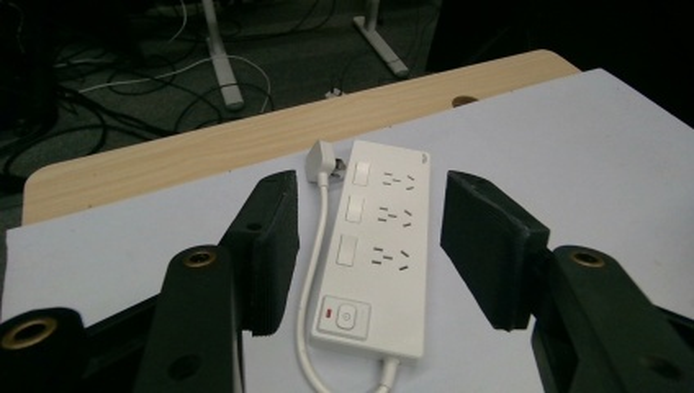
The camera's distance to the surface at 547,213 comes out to 37.8 centimetres.
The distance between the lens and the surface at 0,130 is 118.4 centimetres.
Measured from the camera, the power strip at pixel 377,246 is 31.1 centimetres away.
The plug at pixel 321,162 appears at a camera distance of 35.4 centimetres.
